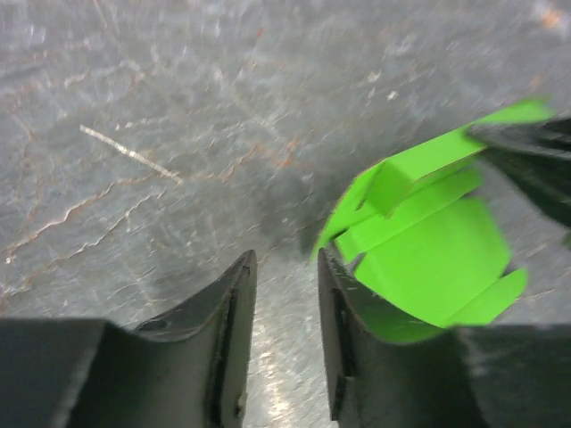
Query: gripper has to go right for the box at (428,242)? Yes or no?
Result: Yes.
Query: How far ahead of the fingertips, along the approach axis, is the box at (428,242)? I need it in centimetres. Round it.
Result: 9 cm.
